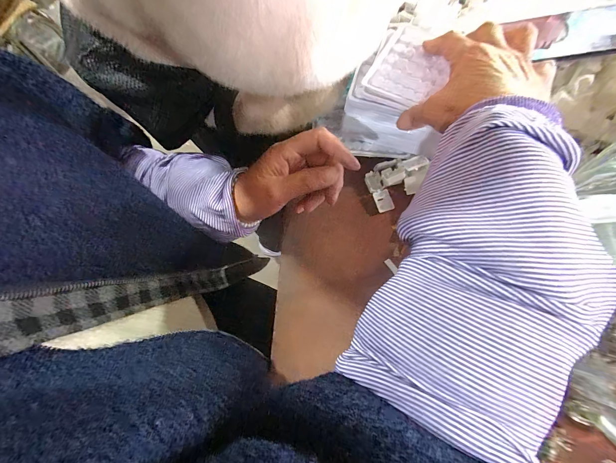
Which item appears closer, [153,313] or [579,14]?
[153,313]

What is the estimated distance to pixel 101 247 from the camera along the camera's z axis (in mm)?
224

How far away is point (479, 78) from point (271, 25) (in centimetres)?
15.8

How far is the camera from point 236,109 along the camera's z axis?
0.314 m

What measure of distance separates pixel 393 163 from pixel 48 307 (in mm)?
359

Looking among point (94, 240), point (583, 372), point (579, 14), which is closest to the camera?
point (94, 240)

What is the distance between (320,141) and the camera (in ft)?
0.905

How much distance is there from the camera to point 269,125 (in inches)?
13.50

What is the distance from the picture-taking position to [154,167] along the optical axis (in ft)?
1.106

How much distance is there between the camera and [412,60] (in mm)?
312

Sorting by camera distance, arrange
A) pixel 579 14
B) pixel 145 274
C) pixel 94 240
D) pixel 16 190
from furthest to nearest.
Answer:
1. pixel 579 14
2. pixel 145 274
3. pixel 94 240
4. pixel 16 190

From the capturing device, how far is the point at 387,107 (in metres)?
0.308

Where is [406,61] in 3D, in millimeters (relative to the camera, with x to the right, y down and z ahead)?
(106, -184, 312)

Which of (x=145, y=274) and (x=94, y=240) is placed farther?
(x=145, y=274)

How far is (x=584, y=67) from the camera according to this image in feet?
1.293

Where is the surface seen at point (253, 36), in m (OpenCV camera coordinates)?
(-0.029, -0.103, 0.152)

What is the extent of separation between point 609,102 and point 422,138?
0.278 m

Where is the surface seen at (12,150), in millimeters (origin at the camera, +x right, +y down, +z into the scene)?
(-185, -51, 181)

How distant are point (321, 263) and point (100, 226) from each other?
225mm

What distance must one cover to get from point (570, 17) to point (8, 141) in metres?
0.632

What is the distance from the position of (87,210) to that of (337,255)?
251 millimetres

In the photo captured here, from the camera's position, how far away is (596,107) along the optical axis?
39.0 cm
